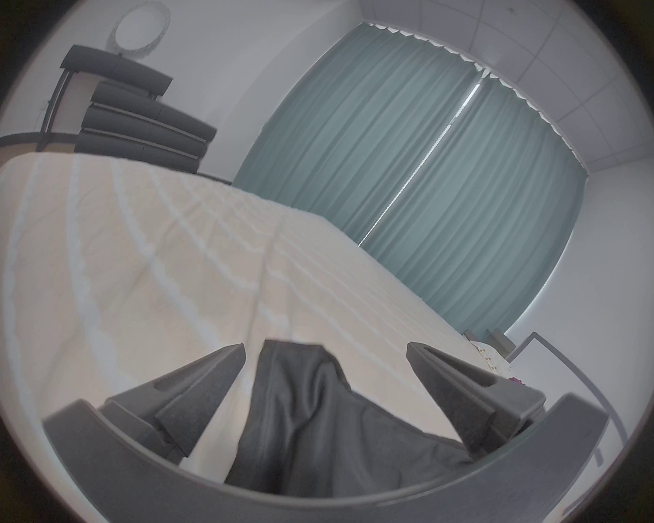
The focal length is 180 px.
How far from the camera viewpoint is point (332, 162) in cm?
146.4

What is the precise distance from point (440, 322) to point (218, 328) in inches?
42.64

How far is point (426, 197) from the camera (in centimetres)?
127.1

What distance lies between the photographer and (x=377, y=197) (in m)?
1.394

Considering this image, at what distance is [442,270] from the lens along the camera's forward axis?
4.294 feet

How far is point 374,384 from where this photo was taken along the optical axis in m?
0.189

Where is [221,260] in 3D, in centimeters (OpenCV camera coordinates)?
(-13.0, -0.1, 19.9)

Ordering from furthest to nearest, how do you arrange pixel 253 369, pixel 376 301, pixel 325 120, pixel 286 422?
pixel 325 120 → pixel 376 301 → pixel 253 369 → pixel 286 422

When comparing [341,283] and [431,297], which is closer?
[341,283]

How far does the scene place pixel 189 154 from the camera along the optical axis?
3.998 feet

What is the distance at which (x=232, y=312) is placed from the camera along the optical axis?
151 mm

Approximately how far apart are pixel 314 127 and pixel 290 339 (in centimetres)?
189.6

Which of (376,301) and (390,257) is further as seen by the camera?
(390,257)

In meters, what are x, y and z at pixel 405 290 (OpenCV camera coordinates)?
(0.468, 0.171, 0.988)

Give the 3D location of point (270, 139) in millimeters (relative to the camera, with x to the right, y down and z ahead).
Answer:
(-601, -1311, 1617)

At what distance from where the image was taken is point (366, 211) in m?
1.439

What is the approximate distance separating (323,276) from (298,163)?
1569mm

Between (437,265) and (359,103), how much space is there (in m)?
1.635

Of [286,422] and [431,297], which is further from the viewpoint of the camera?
[431,297]

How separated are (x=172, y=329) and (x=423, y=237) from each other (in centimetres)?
154.2

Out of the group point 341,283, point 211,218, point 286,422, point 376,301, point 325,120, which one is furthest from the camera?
point 325,120

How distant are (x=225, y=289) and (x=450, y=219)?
1587mm

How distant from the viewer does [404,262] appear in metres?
1.399
